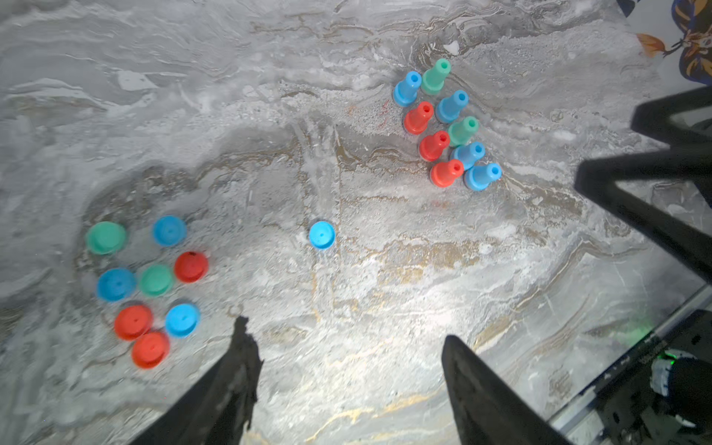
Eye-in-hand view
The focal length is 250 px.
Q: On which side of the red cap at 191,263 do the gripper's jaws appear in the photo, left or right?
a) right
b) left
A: a) right
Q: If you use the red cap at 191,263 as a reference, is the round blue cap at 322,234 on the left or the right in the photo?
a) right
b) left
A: a) right
